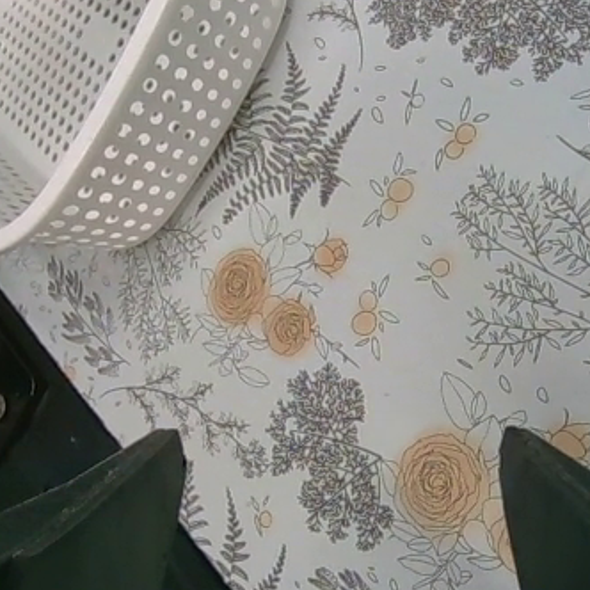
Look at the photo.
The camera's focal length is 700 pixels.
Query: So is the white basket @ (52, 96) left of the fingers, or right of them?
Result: Left.
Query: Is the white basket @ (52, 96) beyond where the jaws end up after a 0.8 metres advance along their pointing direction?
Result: No.
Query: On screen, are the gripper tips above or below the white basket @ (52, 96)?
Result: Below.
